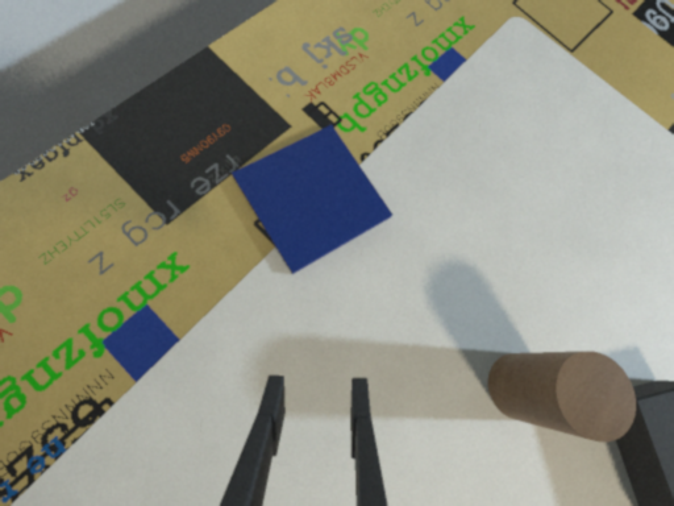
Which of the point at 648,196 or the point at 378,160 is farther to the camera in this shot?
the point at 648,196

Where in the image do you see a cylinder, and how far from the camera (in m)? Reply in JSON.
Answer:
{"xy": [565, 393], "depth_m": 0.194}

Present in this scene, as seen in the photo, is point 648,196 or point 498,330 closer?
point 498,330

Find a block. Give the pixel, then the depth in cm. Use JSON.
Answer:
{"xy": [650, 444], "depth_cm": 23.3}

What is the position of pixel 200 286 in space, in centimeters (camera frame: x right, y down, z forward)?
(-9.1, 2.2, 25.4)

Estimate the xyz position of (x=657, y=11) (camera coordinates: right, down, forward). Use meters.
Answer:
(0.321, -0.242, 0.381)

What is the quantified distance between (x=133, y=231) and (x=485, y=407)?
26.6 centimetres

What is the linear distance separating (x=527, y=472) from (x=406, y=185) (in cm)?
21.2

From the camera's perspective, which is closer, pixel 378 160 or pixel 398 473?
pixel 398 473

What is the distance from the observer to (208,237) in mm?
263

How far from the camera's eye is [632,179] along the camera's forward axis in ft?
1.053

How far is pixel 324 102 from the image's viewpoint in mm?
304

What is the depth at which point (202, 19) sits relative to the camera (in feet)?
1.609

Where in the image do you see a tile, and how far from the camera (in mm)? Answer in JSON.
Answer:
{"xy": [311, 198], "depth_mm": 274}

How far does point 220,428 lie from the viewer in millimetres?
232

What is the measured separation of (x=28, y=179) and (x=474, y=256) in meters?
0.318

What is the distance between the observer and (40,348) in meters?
0.232

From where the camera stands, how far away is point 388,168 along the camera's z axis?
295 mm

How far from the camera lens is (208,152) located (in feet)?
0.920

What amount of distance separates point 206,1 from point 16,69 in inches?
8.92
